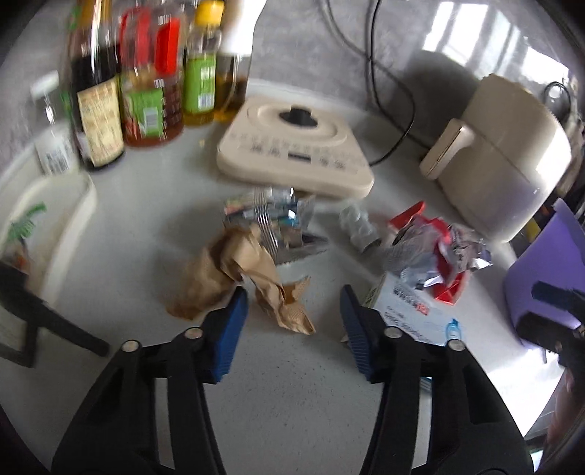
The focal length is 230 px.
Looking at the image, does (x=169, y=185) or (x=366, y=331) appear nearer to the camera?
(x=366, y=331)

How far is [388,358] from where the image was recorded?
0.218ft

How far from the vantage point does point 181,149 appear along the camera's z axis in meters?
0.234

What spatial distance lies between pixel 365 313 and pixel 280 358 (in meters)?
0.068

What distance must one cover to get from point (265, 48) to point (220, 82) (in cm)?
10.8

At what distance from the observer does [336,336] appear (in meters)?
0.142

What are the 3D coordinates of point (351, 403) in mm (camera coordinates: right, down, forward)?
(39, 110, 112)

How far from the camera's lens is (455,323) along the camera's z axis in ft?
0.462

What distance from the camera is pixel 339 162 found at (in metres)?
0.235

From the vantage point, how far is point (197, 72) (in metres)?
0.212

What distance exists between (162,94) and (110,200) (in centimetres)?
12.8

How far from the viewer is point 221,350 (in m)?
0.072

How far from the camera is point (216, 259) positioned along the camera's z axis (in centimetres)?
11.1

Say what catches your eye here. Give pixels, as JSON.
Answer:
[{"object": "silver foil wrapper", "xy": [271, 212]}, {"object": "white dish", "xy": [48, 219]}, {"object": "crumpled brown paper bag", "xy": [238, 274]}]

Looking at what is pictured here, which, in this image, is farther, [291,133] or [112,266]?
[291,133]

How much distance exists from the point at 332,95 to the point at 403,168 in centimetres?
17.9

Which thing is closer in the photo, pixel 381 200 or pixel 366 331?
pixel 366 331

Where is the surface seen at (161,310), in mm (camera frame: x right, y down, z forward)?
(-85, 50, 124)
